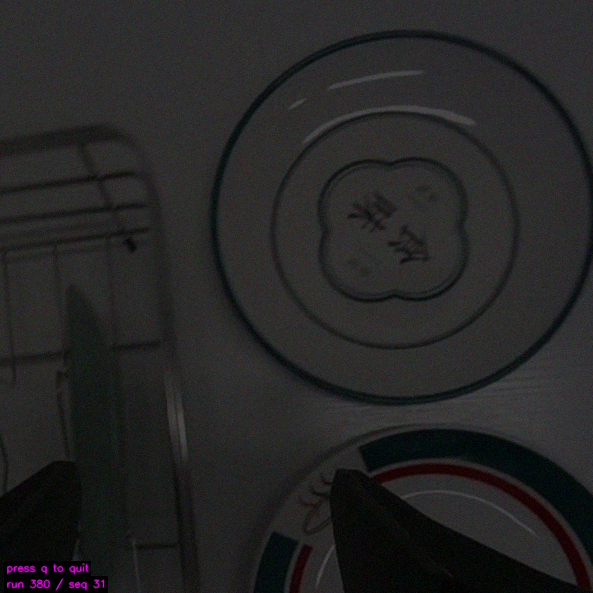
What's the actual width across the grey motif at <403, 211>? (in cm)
7.8
